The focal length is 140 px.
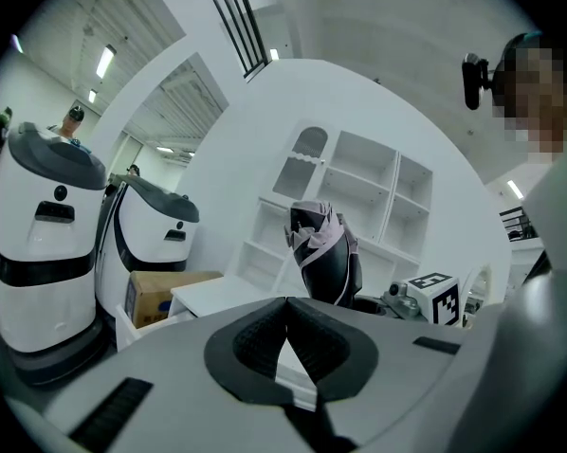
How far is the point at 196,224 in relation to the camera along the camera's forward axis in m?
0.97

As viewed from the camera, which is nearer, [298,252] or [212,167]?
[298,252]

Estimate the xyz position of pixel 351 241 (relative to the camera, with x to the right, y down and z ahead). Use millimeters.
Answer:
(92, 20, 183)

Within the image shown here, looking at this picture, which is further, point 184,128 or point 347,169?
point 184,128

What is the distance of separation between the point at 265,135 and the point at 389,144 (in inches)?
45.27

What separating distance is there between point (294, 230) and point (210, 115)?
317.0 cm

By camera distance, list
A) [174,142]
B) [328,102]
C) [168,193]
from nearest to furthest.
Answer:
[168,193]
[328,102]
[174,142]

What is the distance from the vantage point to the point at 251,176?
1.18m

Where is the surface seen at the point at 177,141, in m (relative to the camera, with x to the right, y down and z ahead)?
(-3.206, -2.589, 3.398)

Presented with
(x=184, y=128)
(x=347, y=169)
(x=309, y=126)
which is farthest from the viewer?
(x=184, y=128)

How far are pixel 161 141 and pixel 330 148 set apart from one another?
5.82 metres

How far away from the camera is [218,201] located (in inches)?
47.48

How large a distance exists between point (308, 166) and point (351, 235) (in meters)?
0.73

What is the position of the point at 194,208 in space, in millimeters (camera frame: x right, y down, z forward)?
(-627, -126, 916)

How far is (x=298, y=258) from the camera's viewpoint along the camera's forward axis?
0.580 ft

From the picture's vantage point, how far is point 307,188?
2.597 ft

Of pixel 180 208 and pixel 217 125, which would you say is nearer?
pixel 180 208

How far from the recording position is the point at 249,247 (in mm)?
933

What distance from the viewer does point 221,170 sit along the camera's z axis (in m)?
1.27

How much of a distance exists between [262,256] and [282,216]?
1.076 ft

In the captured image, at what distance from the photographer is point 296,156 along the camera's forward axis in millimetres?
842

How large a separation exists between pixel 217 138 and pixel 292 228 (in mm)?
1723

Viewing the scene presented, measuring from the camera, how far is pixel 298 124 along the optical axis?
89.1 cm
